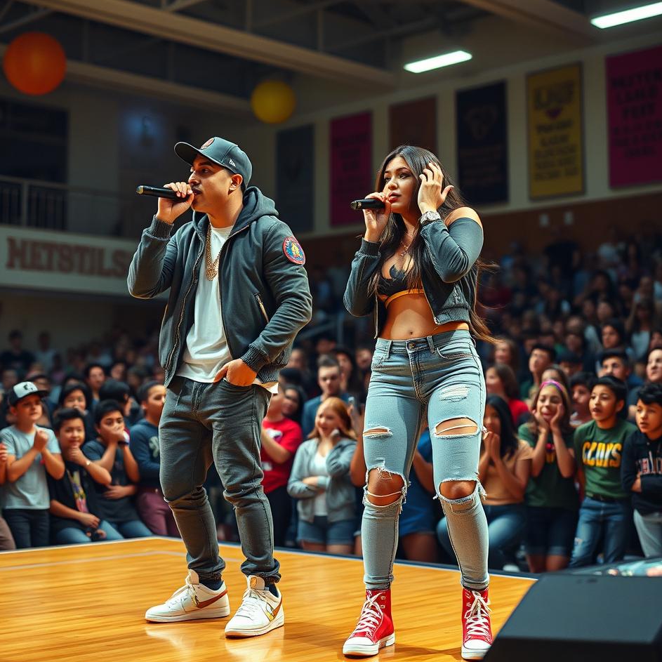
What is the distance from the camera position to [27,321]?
15.0m

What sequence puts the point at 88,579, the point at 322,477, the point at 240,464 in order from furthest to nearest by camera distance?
1. the point at 322,477
2. the point at 88,579
3. the point at 240,464

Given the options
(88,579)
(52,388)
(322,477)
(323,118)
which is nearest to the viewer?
(88,579)

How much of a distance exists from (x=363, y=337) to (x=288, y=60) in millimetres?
3776

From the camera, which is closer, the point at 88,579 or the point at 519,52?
the point at 88,579

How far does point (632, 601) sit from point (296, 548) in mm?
4036

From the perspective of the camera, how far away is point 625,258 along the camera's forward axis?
419 inches

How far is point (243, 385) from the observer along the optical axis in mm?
2921

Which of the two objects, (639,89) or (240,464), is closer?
(240,464)

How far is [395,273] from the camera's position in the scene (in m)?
2.79

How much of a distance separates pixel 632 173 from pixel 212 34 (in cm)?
533

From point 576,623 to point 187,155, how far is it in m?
2.02

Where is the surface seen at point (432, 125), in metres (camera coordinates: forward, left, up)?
(13.32, -1.42, 2.88)

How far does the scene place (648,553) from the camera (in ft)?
15.1

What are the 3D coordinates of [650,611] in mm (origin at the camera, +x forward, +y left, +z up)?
(1556, -523, -459)

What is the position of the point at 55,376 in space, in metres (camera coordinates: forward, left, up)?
(13.00, 3.77, -0.63)

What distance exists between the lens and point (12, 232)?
42.2 feet

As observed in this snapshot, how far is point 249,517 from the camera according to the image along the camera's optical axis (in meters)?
2.97

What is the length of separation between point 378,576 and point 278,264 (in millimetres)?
1018

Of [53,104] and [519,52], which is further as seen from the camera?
[53,104]

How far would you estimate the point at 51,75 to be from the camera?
9.05 meters

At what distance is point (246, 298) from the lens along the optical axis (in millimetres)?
3011

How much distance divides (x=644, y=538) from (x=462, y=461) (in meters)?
2.41
